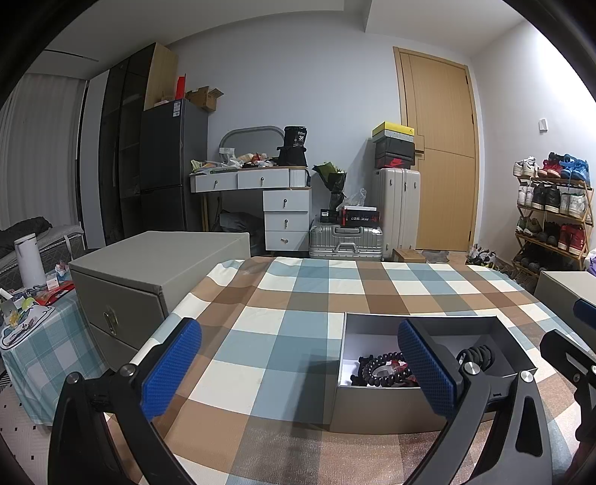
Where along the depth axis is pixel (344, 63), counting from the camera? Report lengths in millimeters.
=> 1721 millimetres
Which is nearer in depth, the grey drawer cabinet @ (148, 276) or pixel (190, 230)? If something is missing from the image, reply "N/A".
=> The grey drawer cabinet @ (148, 276)
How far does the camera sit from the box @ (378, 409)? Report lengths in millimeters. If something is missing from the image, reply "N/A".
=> 124 millimetres
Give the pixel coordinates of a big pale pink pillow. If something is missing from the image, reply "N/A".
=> N/A
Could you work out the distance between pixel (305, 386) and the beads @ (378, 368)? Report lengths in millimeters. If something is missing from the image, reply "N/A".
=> 73 millimetres
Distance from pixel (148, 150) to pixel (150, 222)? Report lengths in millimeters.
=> 669 millimetres
